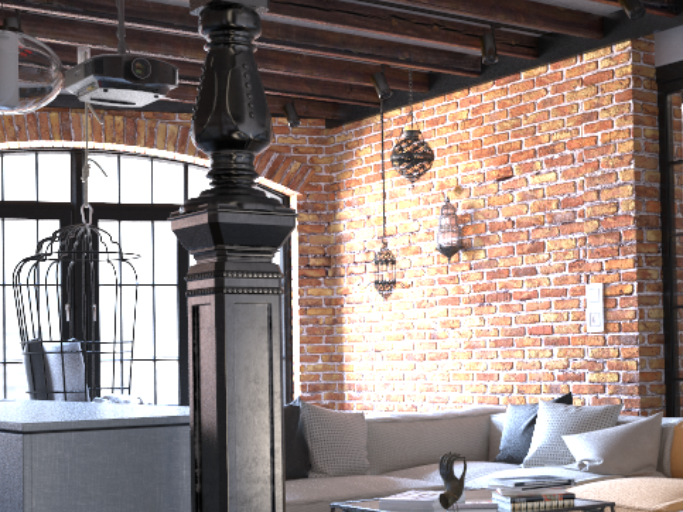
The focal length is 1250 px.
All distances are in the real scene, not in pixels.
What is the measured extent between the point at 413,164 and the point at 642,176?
1476 millimetres

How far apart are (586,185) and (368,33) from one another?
145 centimetres

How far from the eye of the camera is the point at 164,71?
5.78 meters

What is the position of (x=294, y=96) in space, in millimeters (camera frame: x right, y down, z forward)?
(-302, -1051, 8445)

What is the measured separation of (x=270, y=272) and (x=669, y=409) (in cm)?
428

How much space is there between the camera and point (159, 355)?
45.9 m

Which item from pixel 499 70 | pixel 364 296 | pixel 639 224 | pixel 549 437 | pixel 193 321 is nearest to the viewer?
pixel 193 321

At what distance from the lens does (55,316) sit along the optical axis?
149 ft

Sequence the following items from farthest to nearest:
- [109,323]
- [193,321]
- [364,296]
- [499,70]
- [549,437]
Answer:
1. [109,323]
2. [364,296]
3. [499,70]
4. [549,437]
5. [193,321]

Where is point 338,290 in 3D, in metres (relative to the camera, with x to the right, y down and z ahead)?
(-0.02, 0.24, 8.75)

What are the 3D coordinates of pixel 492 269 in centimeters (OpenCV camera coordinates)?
(89, 8, 734)

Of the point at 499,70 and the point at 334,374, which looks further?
the point at 334,374

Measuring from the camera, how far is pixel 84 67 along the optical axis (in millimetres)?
5718

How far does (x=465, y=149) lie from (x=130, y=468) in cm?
512

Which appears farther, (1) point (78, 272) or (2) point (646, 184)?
(1) point (78, 272)

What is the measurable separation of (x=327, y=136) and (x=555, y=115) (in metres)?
2.38

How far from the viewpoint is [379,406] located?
829cm

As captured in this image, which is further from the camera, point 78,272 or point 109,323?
point 109,323

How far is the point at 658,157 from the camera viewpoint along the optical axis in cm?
650

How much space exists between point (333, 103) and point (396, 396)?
6.81ft

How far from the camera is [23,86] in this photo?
12.9ft

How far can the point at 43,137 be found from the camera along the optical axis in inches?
330

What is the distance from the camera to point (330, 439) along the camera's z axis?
5.96 meters
